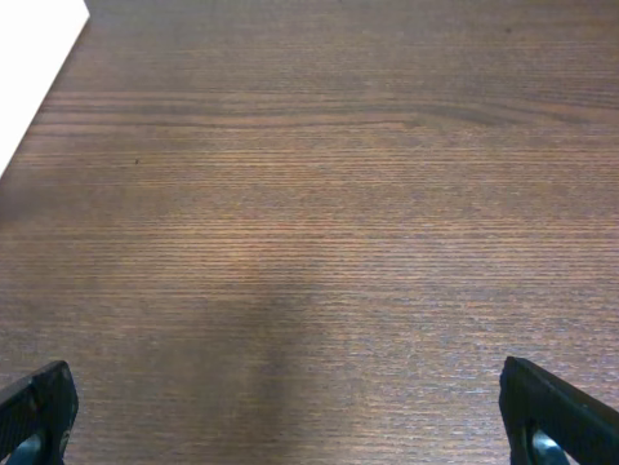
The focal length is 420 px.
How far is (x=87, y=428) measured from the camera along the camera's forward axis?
0.525 ft

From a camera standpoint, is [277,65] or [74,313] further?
[277,65]

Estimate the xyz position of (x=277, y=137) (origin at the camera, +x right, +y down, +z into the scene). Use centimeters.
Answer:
(-1.8, -5.4, 23.8)

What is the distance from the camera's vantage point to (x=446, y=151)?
0.784 feet

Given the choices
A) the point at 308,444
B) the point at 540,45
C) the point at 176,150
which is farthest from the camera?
the point at 540,45

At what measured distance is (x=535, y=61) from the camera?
0.280 meters

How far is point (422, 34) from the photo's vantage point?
0.289m

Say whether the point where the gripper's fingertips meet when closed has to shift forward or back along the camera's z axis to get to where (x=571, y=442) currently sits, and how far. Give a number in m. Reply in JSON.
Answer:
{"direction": "back", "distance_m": 0.026}

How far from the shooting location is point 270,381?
17.3 centimetres

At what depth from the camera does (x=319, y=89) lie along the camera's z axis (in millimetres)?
258

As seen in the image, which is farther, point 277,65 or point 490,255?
point 277,65

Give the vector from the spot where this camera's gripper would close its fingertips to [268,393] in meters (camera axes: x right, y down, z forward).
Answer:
(-0.009, 0.031, 0.076)

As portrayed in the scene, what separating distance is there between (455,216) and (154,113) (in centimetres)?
18.0

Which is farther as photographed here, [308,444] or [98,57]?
[98,57]

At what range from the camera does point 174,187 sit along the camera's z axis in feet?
0.714

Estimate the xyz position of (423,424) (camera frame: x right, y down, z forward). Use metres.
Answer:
(0.045, 0.076, 0.169)

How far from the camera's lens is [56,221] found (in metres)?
0.204

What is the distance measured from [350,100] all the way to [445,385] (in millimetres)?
166

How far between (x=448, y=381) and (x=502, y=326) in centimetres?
3.7

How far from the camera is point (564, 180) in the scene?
0.764 feet

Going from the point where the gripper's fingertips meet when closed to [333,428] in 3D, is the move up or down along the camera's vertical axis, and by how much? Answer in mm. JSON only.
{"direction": "down", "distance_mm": 43}

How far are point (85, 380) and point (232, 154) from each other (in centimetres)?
13.3

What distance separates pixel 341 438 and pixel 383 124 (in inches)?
6.59

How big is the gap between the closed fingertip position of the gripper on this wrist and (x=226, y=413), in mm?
85

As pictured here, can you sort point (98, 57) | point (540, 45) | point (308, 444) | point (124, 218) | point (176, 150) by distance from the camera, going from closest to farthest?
1. point (308, 444)
2. point (124, 218)
3. point (176, 150)
4. point (98, 57)
5. point (540, 45)

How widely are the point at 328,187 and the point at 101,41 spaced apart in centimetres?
19.2

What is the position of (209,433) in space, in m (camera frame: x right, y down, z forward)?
(-0.040, 0.079, 0.162)
